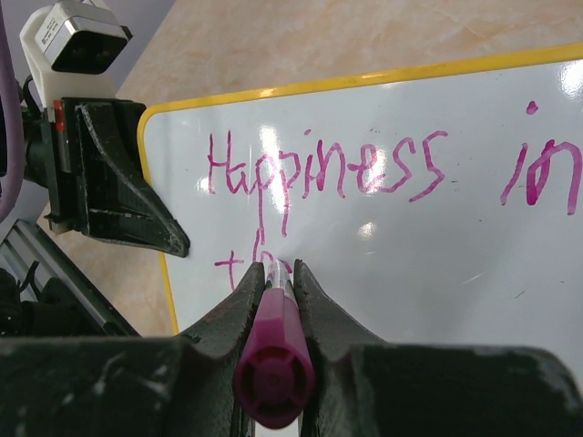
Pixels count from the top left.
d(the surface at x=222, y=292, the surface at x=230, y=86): 35 cm.
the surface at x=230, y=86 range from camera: 50 cm.
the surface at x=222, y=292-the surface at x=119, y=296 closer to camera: The surface at x=222, y=292.
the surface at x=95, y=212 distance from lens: 26 cm.
